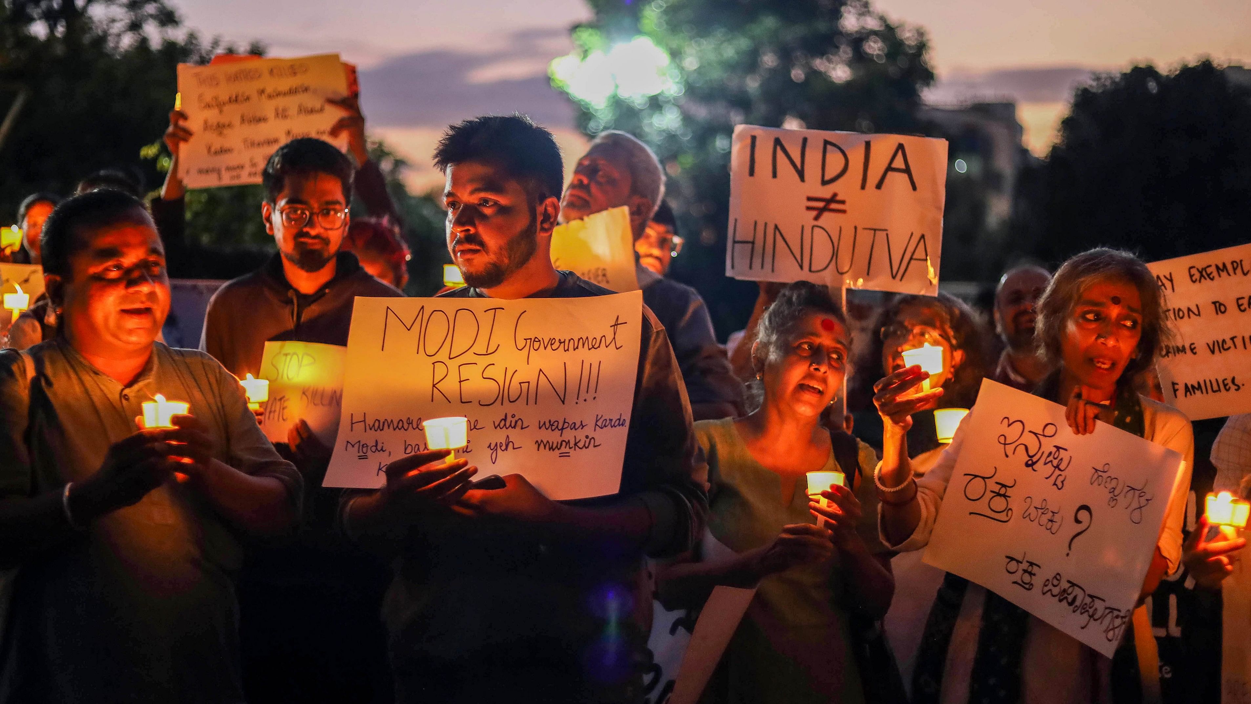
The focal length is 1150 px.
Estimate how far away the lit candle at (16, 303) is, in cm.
451.6
